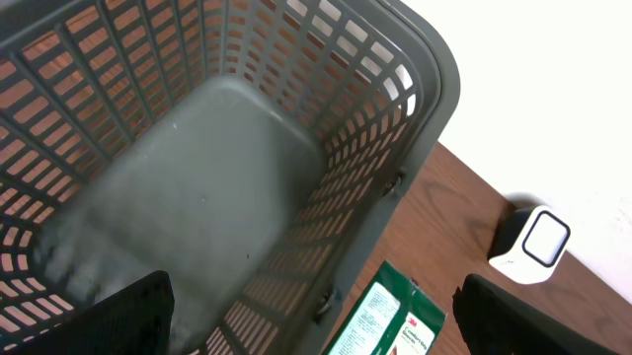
1. What's the forward offset of the grey basket at column 434, row 89 from the fingertips along the tool axis?
[A] 21.4 centimeters
[B] 13.7 centimeters
A
2. gripper to the grey basket at column 434, row 89: go left or go right?
[A] right
[B] left
A
3. In the image, to point at the grey basket at column 434, row 89, up or down for the end effector?
[A] up
[B] down
A
